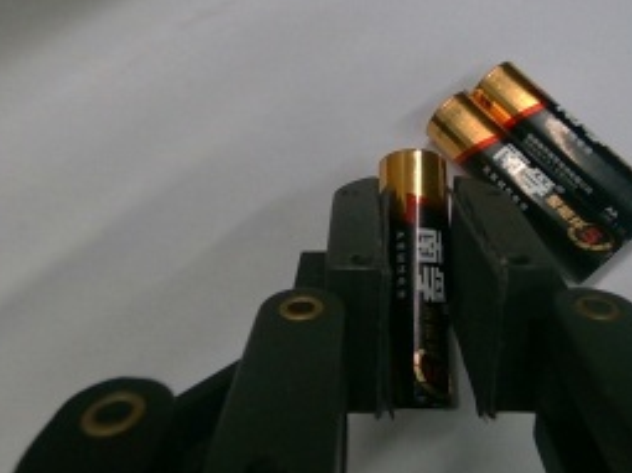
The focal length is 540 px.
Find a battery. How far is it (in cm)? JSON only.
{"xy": [412, 169], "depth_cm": 9.8}
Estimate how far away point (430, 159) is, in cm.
9.9
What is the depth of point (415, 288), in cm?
9.1
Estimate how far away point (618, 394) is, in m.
0.054
